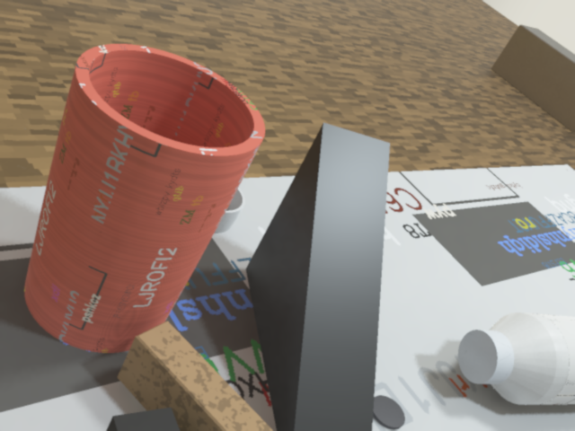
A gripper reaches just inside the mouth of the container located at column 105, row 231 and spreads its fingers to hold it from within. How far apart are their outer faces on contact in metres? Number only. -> 0.069
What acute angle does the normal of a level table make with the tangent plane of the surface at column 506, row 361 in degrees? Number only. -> 41
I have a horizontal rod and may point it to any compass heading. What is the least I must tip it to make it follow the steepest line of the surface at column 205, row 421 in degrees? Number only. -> 90
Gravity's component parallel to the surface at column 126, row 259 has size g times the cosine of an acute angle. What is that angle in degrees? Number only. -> 3
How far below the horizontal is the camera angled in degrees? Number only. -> 31
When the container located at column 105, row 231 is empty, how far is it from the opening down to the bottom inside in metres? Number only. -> 0.113
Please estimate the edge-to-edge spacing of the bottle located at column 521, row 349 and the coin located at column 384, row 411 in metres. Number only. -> 0.050
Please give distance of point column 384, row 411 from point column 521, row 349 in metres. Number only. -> 0.088
